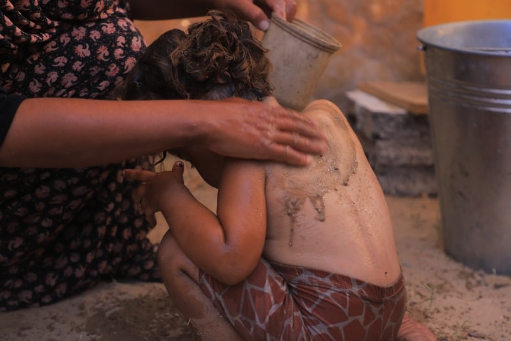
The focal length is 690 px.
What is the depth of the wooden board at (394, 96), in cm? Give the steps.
Opposite edges: (360, 89), (427, 91)
True size ≈ 33.2 cm
Apparent size = √((427 - 360)² + (91 - 89)²) = 67 px
Distance = focal length × true size / apparent size = 690 × 33.2 / 67 = 341.9 cm
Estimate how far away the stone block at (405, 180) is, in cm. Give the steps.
Opposite edges: (379, 182), (437, 181)
True size ≈ 27.4 cm
Apparent size = √((437 - 379)² + (182 - 181)²) = 58 px
Distance = focal length × true size / apparent size = 690 × 27.4 / 58 = 326.0 cm
